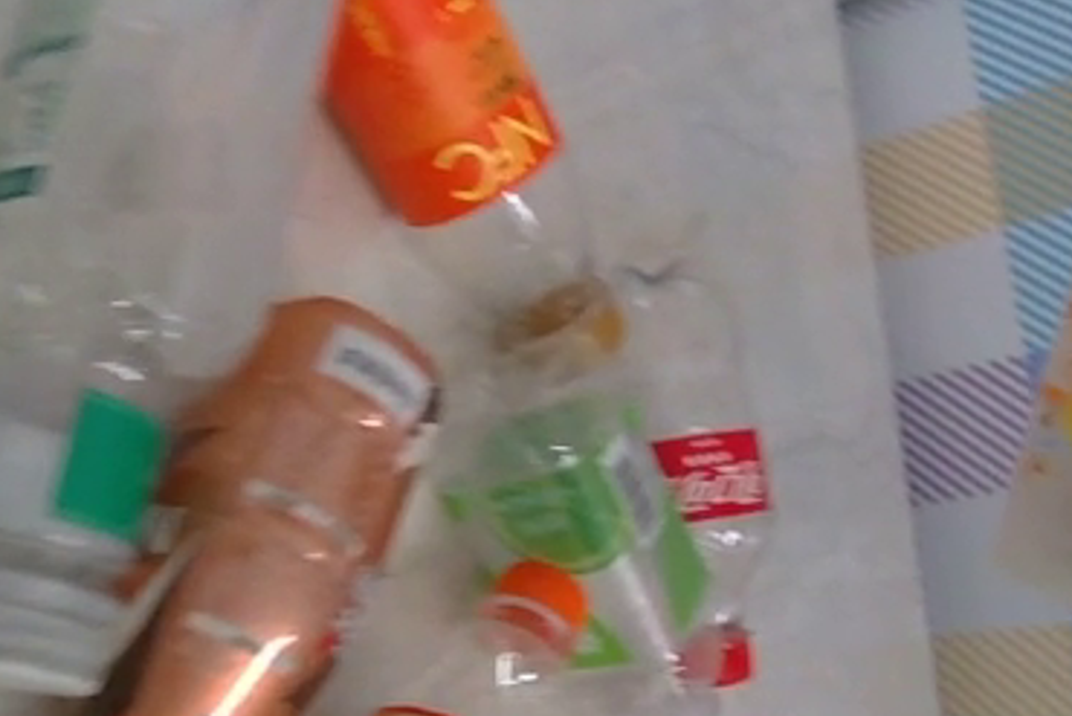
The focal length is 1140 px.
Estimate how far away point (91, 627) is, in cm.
22.2
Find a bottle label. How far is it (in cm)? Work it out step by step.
Pixel: (433, 88)
Edge pixels: (341, 126), (510, 36)
Apparent size = √((510 - 341)² + (126 - 36)²) = 191 px
Actual size ≈ 5.7 cm
Distance = focal length · actual size / apparent size = 1140 · 5.7 / 191 = 34.0 cm
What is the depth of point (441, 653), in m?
0.359
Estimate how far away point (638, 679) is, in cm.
37.5
